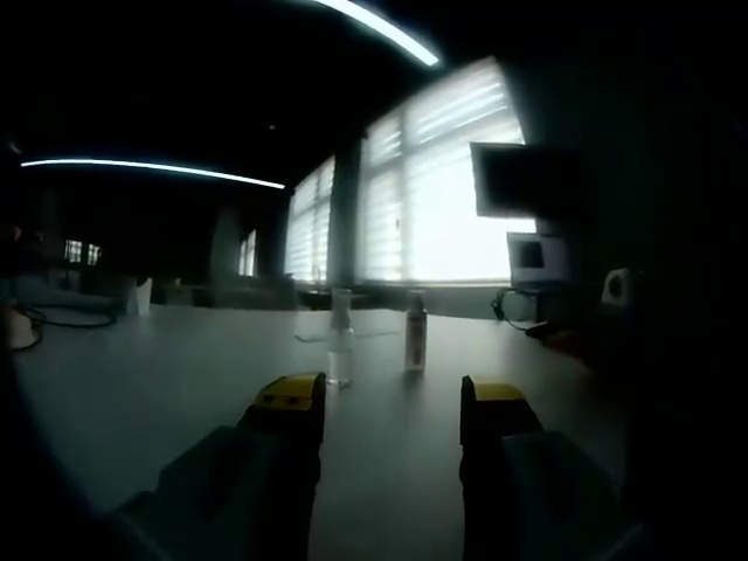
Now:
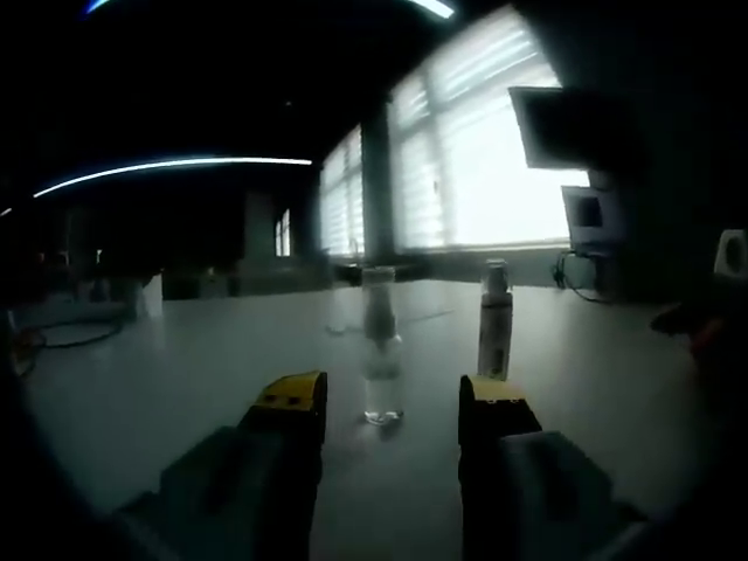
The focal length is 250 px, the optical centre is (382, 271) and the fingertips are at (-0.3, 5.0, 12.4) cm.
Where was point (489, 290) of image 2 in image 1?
[411, 309]
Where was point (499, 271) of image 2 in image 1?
[419, 299]
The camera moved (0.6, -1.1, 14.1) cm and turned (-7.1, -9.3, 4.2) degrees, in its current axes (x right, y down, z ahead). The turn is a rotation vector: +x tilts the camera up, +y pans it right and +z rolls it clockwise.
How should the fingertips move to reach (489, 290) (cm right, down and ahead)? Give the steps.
Same point in image 1: (411, 309)
Lens distortion: too large to triangulate
Estimated depth: about 20.8 cm
Right of the camera: about 9.6 cm
Down from the camera: about 1.7 cm
Offset = (right, down, depth) - fingertips = (9.6, 1.7, 20.8) - (-0.3, 5.0, 12.4) = (9.9, -3.3, 8.4) cm
Between the fingers? no
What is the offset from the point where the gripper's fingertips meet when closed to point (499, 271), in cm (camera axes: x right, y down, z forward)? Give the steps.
Same point in image 1: (419, 299)
Lens distortion: too large to triangulate
Estimated depth: about 20.5 cm
Right of the camera: about 10.5 cm
Down from the camera: about 0.0 cm
Offset = (right, down, depth) - fingertips = (10.5, 0.0, 20.5) - (-0.3, 5.0, 12.4) = (10.8, -5.0, 8.1) cm
Between the fingers? no
